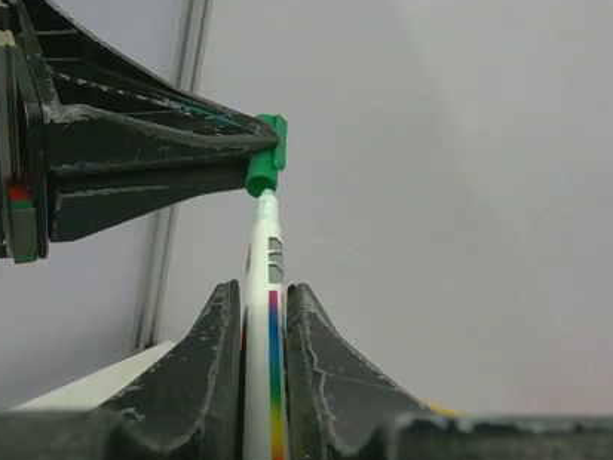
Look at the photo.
Query: I'd like the distance from the camera to the point at x=333, y=257.
a) 0.862 meters b) 0.394 meters c) 4.129 meters d) 1.887 meters
Result: a
Query: Looking at this photo, what's the depth of the point at x=310, y=168?
a) 0.862 meters b) 0.519 meters
Result: a
Query: What's the straight distance from the point at x=493, y=226 over to the point at x=346, y=94?
a) 0.447 meters b) 0.247 meters c) 0.137 meters d) 0.076 meters
Result: b
Query: Tell me: the point at x=392, y=187 or the point at x=168, y=187, which is nearer the camera?
a) the point at x=392, y=187 b) the point at x=168, y=187
Result: b
Query: What is the direct line distance between the point at x=310, y=168 and the point at x=333, y=257?
a) 0.123 meters b) 0.057 meters
Result: a
Query: Is the point at x=610, y=267 less than 0.94 meters out from the lens?
a) No b) Yes
Result: b
